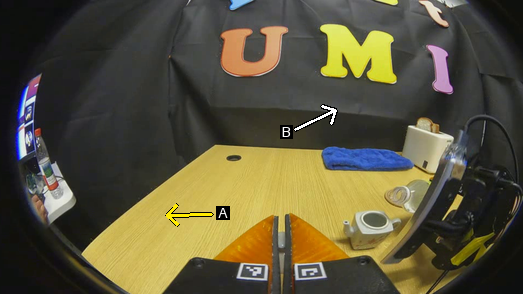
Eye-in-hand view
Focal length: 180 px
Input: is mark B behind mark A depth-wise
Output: Yep.
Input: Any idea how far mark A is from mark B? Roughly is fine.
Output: The vector from mark A to mark B has a length of 26 in.
